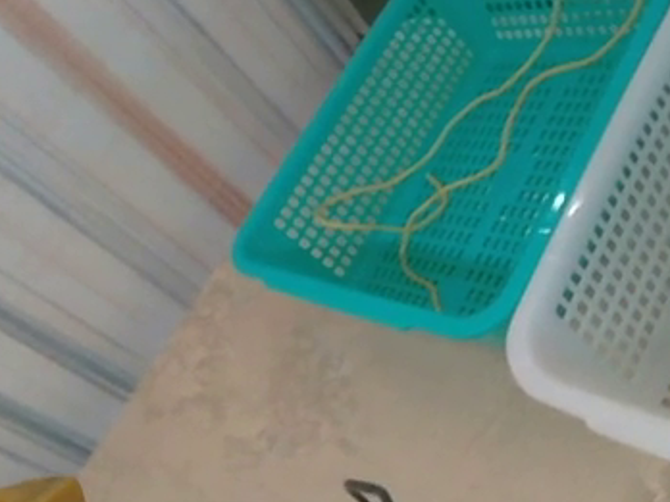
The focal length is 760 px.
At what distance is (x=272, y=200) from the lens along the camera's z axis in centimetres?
59.9

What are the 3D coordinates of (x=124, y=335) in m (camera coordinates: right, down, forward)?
(-0.217, 0.087, 0.802)

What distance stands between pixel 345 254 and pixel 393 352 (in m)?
0.10

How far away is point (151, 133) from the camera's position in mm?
784

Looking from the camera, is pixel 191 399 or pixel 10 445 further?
pixel 10 445

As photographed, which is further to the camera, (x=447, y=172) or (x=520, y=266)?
(x=447, y=172)

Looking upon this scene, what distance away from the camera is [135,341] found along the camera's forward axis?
0.81m

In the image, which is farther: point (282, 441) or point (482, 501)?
point (282, 441)

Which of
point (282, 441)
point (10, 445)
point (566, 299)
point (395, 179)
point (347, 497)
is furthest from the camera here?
point (10, 445)

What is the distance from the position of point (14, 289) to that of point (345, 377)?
0.34 metres

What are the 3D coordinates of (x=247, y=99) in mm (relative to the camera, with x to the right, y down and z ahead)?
(-96, -169, 848)

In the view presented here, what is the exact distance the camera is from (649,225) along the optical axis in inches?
17.16

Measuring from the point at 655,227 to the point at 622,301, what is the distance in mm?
51

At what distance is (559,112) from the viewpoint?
0.61m

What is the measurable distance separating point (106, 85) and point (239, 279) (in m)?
0.23

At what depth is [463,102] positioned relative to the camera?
2.253 feet

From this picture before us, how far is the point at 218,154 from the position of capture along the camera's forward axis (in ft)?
2.75

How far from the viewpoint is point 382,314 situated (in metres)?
0.46

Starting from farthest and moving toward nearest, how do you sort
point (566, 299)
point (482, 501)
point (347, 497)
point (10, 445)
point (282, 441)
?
point (10, 445), point (282, 441), point (347, 497), point (482, 501), point (566, 299)

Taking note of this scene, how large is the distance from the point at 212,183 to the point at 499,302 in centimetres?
49.8

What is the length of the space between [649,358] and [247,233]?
30.4cm

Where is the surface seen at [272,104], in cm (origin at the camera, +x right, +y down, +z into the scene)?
(-7.1, -16.8, 87.2)

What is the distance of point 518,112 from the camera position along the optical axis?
642 millimetres
